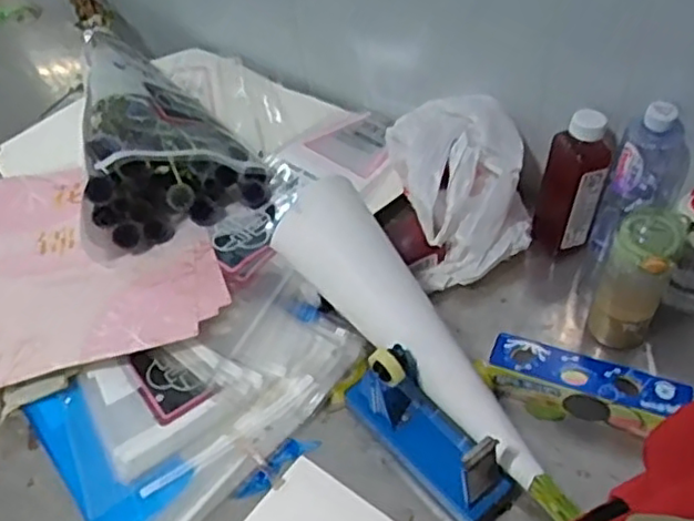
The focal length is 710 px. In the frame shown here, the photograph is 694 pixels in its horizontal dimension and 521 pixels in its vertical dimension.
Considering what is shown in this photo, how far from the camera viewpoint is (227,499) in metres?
0.770

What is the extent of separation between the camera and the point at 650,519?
13.16 inches

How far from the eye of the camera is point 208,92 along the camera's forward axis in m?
1.244

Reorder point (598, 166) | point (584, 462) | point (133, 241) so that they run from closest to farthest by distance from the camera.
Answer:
point (584, 462) < point (598, 166) < point (133, 241)

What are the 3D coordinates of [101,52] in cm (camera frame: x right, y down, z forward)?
(-38.7, -32.7, 111.6)

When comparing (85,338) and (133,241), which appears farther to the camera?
(133,241)

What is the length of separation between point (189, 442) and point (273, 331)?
0.538 feet

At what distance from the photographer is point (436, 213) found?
3.067 ft

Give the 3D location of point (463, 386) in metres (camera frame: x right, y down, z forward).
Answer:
(0.128, 0.137, 0.772)

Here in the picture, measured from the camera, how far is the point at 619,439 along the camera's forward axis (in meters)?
0.793

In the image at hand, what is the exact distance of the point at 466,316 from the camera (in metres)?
0.919

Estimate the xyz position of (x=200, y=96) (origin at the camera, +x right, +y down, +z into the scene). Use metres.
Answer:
(-0.257, -0.286, 1.238)

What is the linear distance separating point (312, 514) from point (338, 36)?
2.533ft

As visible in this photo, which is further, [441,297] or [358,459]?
[441,297]

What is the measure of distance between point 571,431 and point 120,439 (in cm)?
51.4

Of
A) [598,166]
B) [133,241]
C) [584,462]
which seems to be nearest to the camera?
[584,462]

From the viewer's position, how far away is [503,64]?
988 millimetres

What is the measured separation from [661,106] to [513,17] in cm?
22.7

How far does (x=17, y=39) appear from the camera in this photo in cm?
147.1

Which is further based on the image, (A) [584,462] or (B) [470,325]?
(B) [470,325]

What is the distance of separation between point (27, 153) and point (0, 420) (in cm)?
48.7

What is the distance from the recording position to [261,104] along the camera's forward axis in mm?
1250

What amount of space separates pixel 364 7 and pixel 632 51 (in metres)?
0.402
